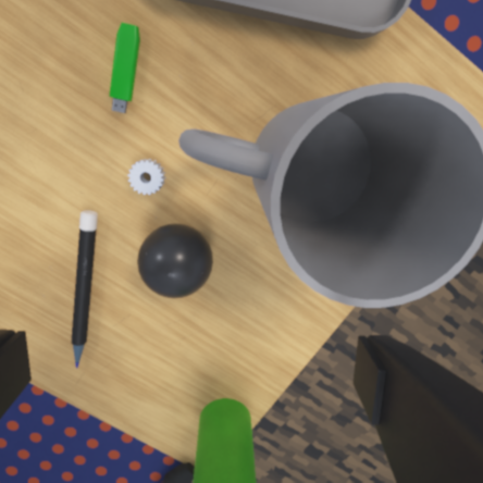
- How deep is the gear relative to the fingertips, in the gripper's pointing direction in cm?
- 12 cm
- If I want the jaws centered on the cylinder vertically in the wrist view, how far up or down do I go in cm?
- 12 cm down
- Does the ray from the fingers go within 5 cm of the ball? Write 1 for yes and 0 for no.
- 1
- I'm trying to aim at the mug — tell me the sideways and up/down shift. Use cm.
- 9 cm right; 3 cm up
